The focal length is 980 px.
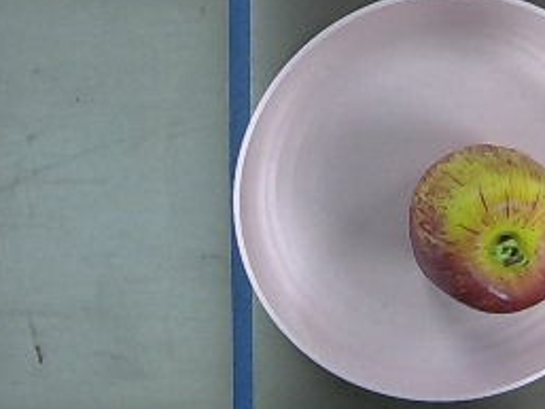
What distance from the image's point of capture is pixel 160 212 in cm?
49.0

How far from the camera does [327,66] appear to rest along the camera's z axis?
1.483 feet

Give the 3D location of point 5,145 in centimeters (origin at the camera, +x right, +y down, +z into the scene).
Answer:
(-12.9, -2.9, 48.1)

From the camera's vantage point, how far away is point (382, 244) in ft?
1.60

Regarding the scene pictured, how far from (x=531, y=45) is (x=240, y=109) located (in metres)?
0.14

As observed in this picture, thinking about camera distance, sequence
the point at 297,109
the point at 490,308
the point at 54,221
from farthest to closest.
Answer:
1. the point at 54,221
2. the point at 297,109
3. the point at 490,308

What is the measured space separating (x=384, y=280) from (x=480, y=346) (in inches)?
2.26

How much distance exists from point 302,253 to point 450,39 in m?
0.13

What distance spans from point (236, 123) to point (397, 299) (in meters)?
0.12

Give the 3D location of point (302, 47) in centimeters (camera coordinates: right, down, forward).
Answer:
(1.3, -7.1, 43.7)

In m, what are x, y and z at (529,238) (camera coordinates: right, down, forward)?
(0.108, 0.014, 0.413)

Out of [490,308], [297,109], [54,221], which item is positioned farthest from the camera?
[54,221]

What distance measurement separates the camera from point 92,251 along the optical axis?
49.6 cm

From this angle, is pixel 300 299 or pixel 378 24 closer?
pixel 378 24

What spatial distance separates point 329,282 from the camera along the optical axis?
0.49 meters

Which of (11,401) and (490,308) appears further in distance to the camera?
(11,401)

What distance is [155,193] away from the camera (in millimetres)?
487

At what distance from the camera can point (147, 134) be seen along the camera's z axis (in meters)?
0.48

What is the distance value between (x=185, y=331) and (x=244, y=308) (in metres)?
0.03

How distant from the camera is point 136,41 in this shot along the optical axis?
46.5 cm

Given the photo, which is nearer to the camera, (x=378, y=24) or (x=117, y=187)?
(x=378, y=24)

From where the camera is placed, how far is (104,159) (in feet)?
1.58
